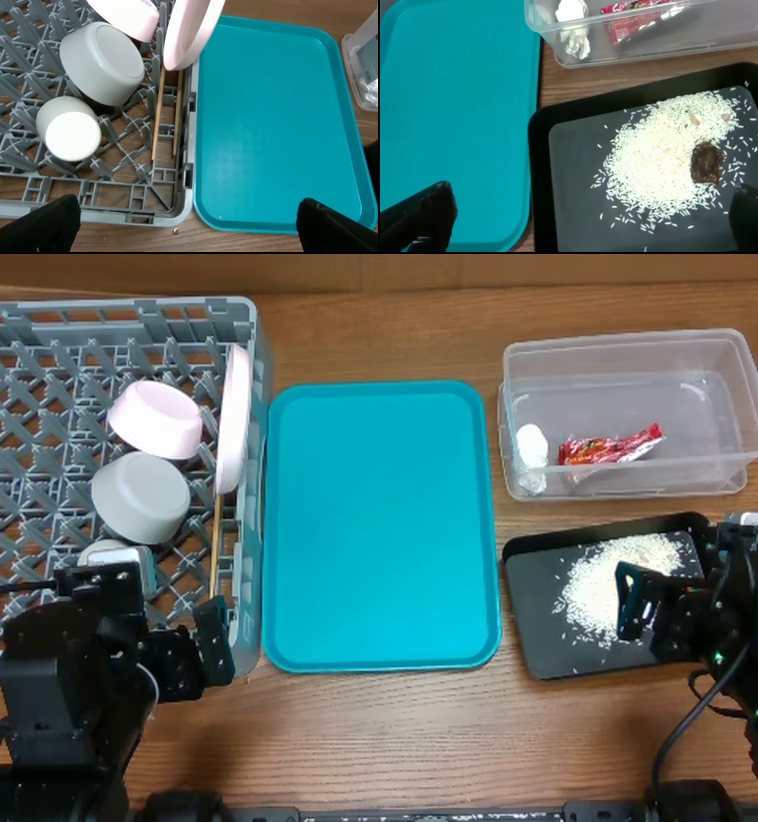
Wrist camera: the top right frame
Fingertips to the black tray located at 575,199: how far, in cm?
24.9cm
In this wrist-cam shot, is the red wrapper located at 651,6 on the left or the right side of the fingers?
right
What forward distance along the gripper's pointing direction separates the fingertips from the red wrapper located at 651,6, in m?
0.221m
